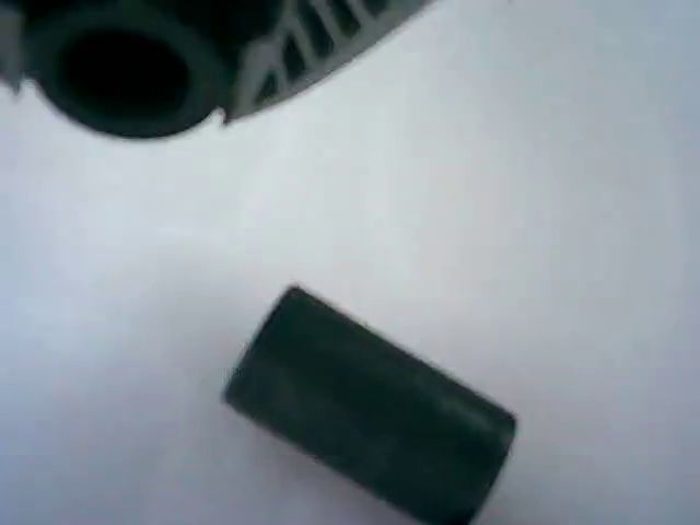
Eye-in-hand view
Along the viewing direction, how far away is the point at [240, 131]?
163 mm.

